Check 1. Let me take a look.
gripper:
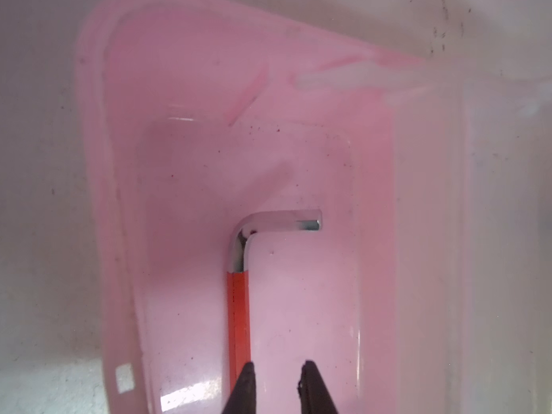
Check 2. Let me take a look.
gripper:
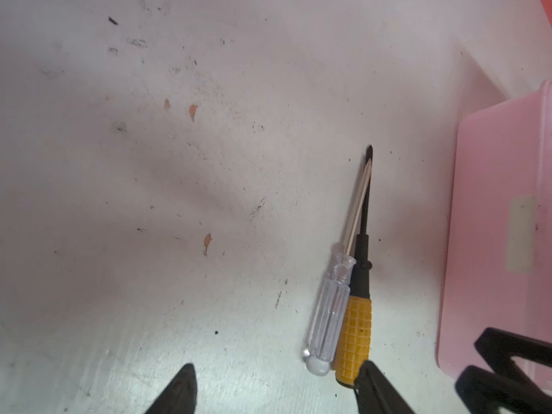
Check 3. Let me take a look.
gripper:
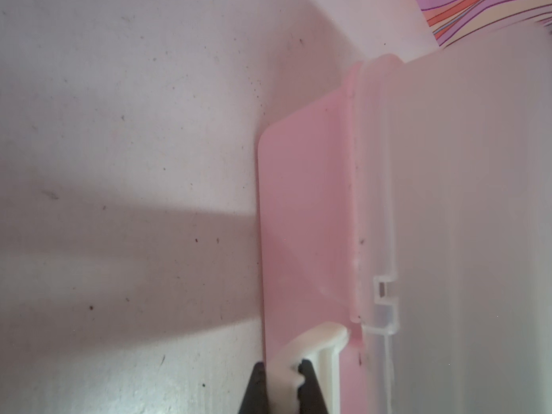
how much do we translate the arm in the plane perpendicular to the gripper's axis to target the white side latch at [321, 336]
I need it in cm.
right: 1.9 and up: 0.4
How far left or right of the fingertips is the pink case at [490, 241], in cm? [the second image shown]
right: 19.2
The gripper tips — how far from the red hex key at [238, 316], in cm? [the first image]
6.0
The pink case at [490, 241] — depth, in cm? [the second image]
23.5
